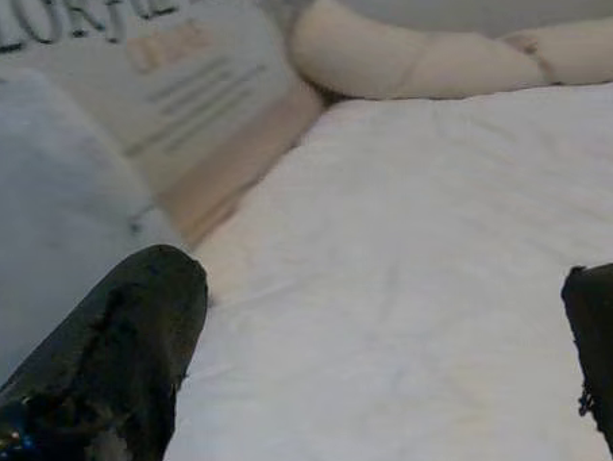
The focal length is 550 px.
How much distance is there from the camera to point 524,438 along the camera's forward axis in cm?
34.5

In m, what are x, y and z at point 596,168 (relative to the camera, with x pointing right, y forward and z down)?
(0.375, 0.683, -0.080)

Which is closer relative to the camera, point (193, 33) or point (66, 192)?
point (66, 192)

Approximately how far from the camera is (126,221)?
42.7 centimetres

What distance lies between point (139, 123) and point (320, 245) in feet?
0.823

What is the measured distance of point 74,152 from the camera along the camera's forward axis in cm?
41.3

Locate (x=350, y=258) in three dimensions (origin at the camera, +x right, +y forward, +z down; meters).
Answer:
(0.047, 0.581, 0.031)

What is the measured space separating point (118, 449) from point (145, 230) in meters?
0.390

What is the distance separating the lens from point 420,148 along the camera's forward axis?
32.78 inches

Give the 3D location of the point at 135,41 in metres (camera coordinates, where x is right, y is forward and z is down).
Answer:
(-0.202, 0.664, -0.224)

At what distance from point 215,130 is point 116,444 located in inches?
28.90

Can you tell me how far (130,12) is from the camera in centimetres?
66.9

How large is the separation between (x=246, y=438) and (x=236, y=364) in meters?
0.082

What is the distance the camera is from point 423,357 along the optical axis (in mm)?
428

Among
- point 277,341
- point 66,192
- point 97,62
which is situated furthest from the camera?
point 97,62

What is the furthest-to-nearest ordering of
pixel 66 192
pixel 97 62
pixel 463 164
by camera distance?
1. pixel 463 164
2. pixel 97 62
3. pixel 66 192

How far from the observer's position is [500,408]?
14.57 inches

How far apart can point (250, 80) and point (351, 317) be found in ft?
1.721

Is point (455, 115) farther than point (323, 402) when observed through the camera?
Yes

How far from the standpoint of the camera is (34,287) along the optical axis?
13.72 inches

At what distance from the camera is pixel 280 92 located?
37.86 inches

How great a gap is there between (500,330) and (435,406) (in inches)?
3.93

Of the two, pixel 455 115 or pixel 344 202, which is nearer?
pixel 344 202
